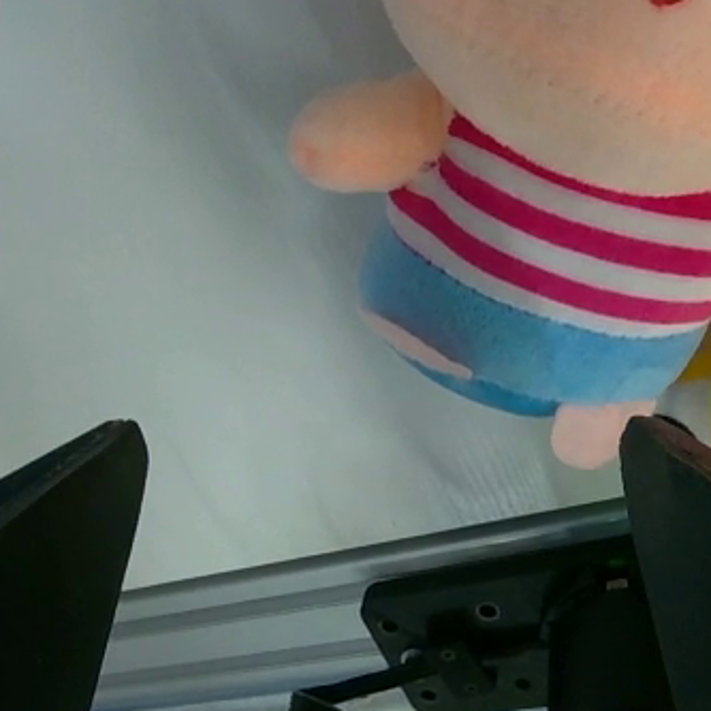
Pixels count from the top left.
To be in line with the pink-faced doll at pixel (577, 99), the fingertips should slide 3 cm right.
Moving straight along its axis, the tool tip reaches the level of the pink-faced doll at pixel (577, 99) after 4 cm.
